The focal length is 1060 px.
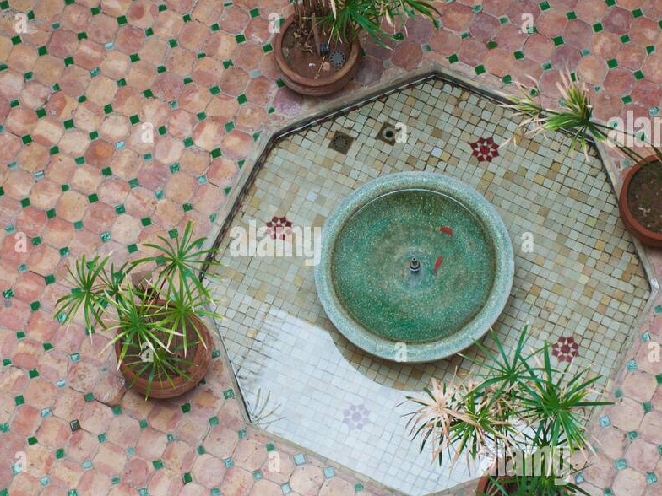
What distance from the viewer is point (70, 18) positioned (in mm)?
8941

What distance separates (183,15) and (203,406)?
10.7ft

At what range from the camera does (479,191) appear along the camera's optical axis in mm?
8759

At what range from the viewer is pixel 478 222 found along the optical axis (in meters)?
8.43

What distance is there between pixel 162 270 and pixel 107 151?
1.38 meters

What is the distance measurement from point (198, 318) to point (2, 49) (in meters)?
2.88

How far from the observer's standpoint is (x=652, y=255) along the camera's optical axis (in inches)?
335

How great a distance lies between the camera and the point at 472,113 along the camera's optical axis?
8887 mm

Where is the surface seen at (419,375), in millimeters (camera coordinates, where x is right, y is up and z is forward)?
(694, -1009, 8410)

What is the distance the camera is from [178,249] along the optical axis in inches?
302

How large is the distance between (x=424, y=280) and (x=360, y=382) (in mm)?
948

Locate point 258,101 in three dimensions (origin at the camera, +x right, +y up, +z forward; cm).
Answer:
(-60, 121, 882)

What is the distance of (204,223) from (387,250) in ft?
4.89

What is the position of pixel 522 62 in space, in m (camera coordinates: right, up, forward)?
(1.57, 1.52, 8.91)

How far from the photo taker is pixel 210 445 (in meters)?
8.22

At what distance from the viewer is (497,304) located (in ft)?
27.0

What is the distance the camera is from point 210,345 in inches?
322

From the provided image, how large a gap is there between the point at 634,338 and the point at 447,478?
72.0 inches
